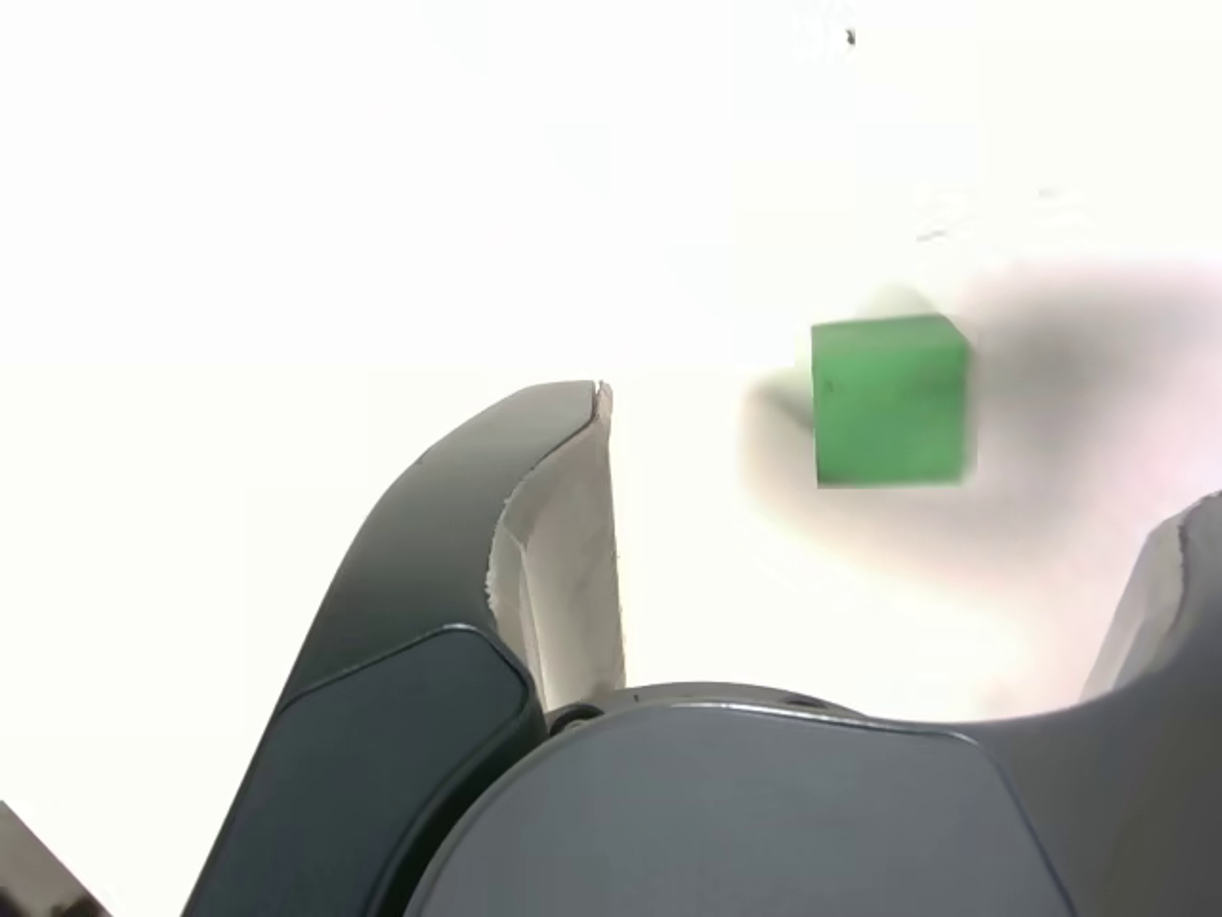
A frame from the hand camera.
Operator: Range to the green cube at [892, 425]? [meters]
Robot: About 0.212 m.
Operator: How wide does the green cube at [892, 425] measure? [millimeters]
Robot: About 42 mm.
